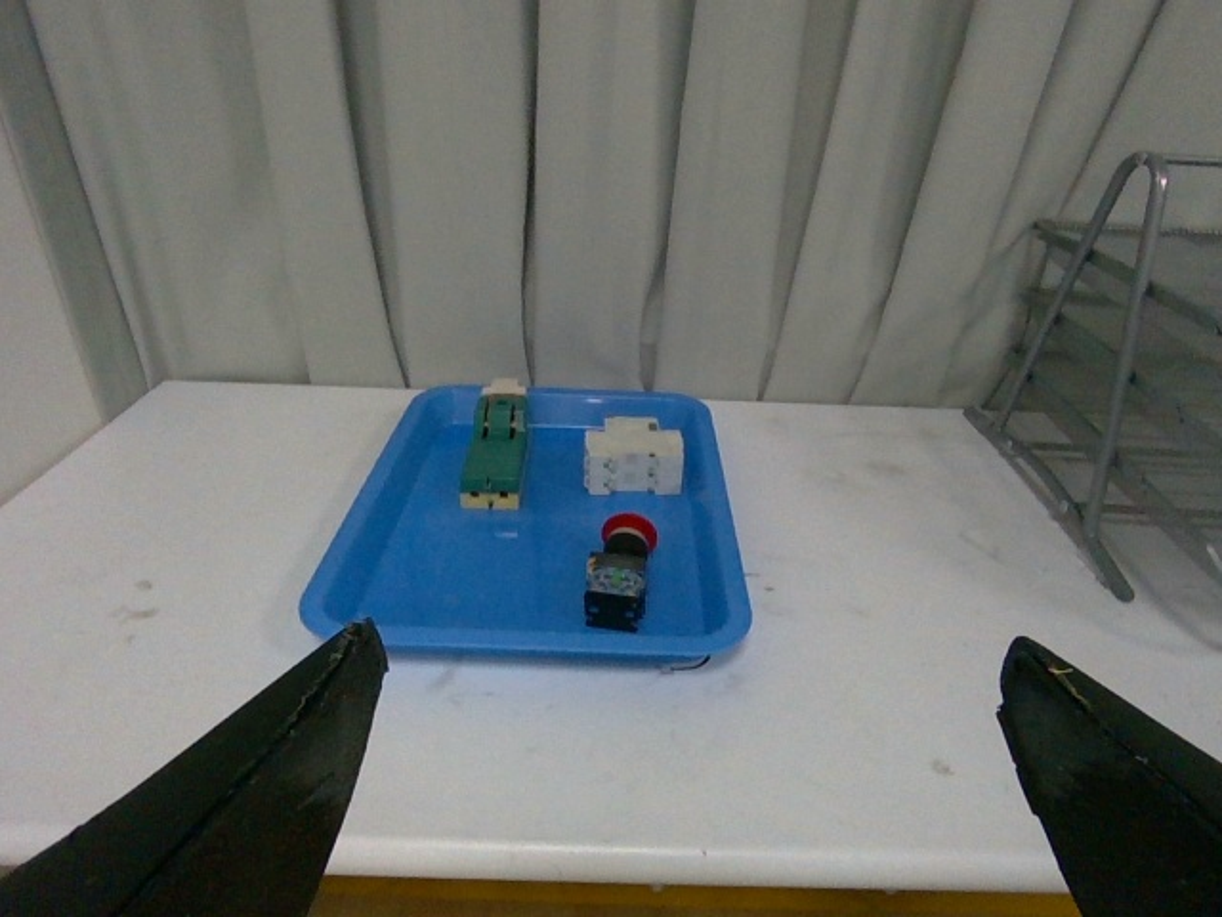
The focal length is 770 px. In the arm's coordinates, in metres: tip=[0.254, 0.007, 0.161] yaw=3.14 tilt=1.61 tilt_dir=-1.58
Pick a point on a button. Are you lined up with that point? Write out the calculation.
Button: at (619, 568)
Where the gripper would land if it went straight down: below the picture
Offset right in the picture: about 0.008 m
Offset up in the picture: about 0.313 m
Picture right, in the arm's axes = (cos(yaw), sin(yaw)) = (cos(3.14), sin(3.14)) = (-1.000, 0.002)
Picture up, in the arm's axes = (-sin(yaw), cos(yaw)) = (-0.002, -1.000)
Move = offset right * picture right + offset up * picture up = 0.008 * (-1.000, 0.002) + 0.313 * (-0.002, -1.000) = (-0.009, -0.313) m
New position = tip + move = (0.254, 0.007) + (-0.009, -0.313) = (0.245, -0.306) m
Distance to move = sqrt((-0.009)^2 + (-0.313)^2) = 0.313 m
Lined up (within 0.02 m)? 0.313 >= 0.02, so no
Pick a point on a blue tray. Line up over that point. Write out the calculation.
Blue tray: at (411, 572)
Where the gripper would land if it went straight down: below the picture
Offset right in the picture: about -0.133 m
Offset up in the picture: about 0.346 m
Picture right, in the arm's axes = (cos(yaw), sin(yaw)) = (cos(3.14), sin(3.14)) = (-1.000, 0.002)
Picture up, in the arm's axes = (-sin(yaw), cos(yaw)) = (-0.002, -1.000)
Move = offset right * picture right + offset up * picture up = -0.133 * (-1.000, 0.002) + 0.346 * (-0.002, -1.000) = (0.132, -0.346) m
New position = tip + move = (0.254, 0.007) + (0.132, -0.346) = (0.386, -0.339) m
Distance to move = sqrt(0.132^2 + (-0.346)^2) = 0.370 m
Already lined up (within 0.02 m)? 0.370 >= 0.02, so no
